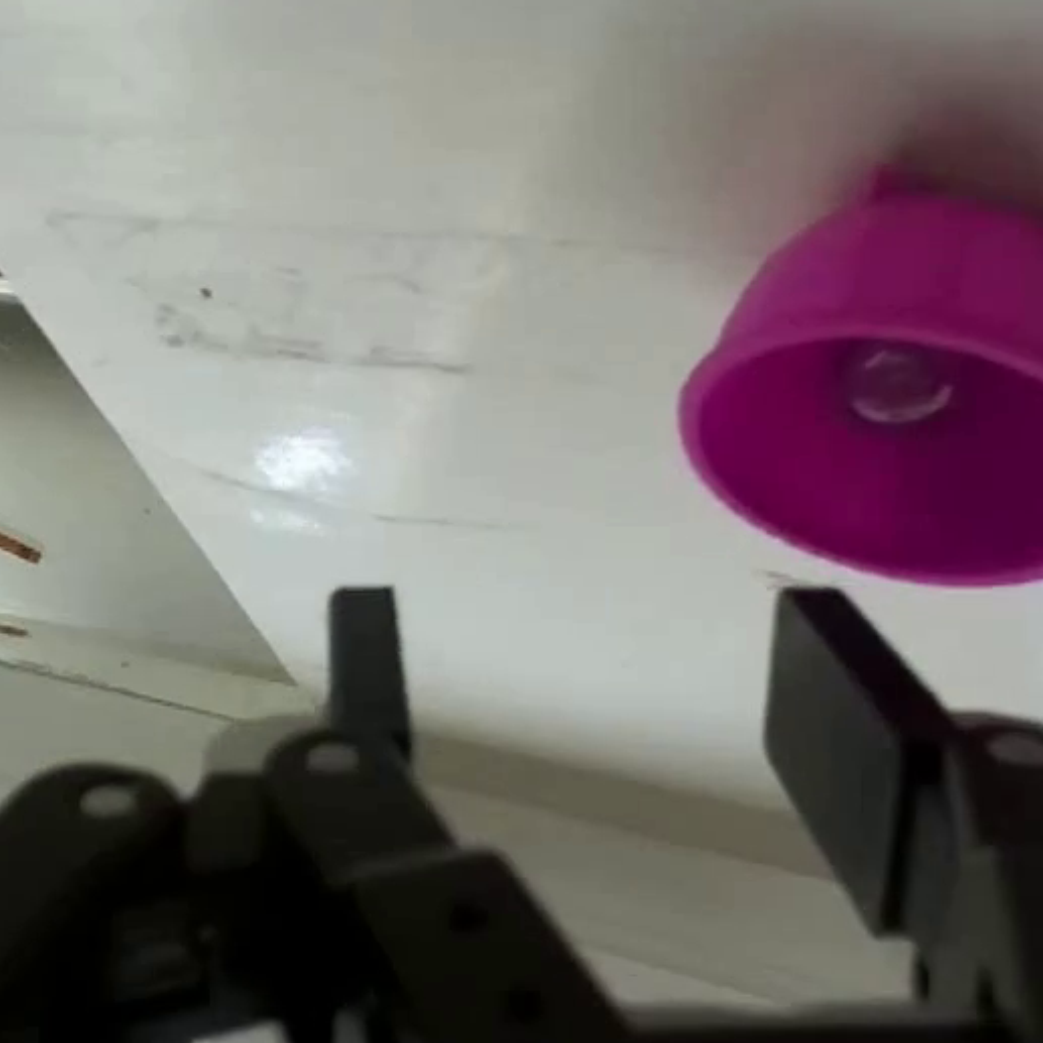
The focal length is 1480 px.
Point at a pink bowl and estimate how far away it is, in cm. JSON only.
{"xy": [931, 446], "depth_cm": 22.6}
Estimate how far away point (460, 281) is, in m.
0.25
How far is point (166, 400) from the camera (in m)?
0.33
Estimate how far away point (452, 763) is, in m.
0.45
